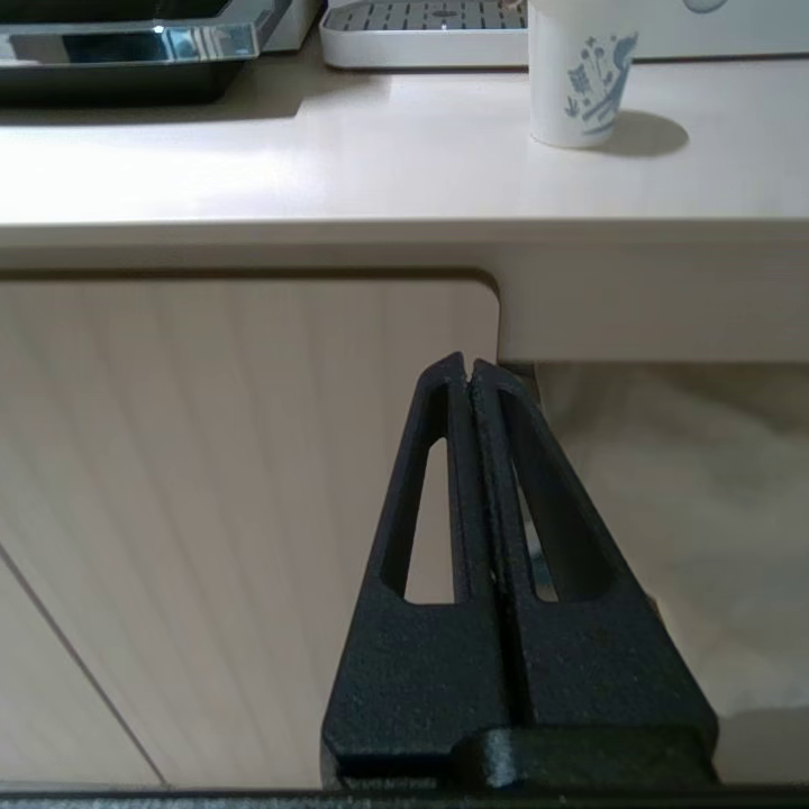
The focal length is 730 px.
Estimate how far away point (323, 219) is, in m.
0.402
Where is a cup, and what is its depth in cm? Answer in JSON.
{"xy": [591, 97], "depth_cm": 43.1}
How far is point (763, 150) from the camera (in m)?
0.452
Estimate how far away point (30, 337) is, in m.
0.457
